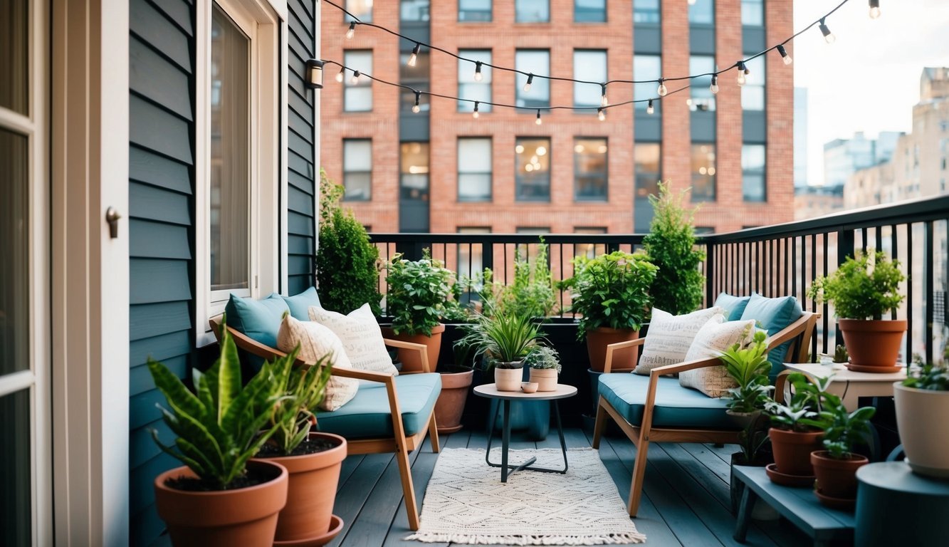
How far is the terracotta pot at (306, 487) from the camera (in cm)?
218.9
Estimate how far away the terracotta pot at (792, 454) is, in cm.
241.4
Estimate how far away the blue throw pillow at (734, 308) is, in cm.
365.8
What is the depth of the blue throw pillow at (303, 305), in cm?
347.7
